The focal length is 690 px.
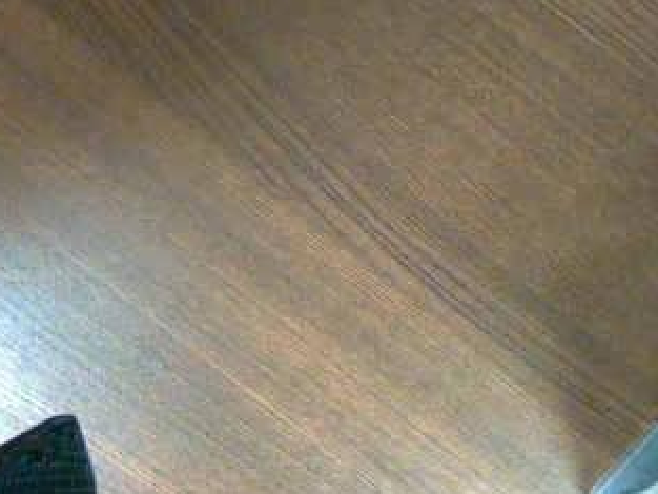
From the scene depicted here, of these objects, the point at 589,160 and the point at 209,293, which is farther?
the point at 209,293

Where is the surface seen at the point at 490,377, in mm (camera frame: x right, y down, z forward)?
(91, 73, 376)

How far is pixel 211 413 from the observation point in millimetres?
401

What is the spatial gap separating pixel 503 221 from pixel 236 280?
15.1 cm

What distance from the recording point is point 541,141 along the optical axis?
1.179 ft

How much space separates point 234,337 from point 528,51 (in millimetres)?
227

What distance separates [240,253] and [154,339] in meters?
0.069

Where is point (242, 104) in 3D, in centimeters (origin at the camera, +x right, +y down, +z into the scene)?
(-4.6, -7.9, 38.1)

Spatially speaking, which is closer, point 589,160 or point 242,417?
point 589,160

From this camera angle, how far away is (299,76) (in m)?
0.375

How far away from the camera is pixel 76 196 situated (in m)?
0.400

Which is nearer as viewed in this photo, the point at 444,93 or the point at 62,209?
the point at 444,93

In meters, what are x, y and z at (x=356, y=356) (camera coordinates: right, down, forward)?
(0.016, 0.060, 0.386)

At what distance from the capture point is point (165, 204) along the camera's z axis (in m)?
0.393

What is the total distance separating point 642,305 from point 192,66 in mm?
281

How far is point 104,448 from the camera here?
0.413 m

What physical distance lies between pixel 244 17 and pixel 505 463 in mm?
286

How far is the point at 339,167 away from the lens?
0.377m

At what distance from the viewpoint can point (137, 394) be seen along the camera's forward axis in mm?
406

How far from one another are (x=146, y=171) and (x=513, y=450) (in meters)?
0.257

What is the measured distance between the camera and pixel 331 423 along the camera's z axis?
1.286 ft
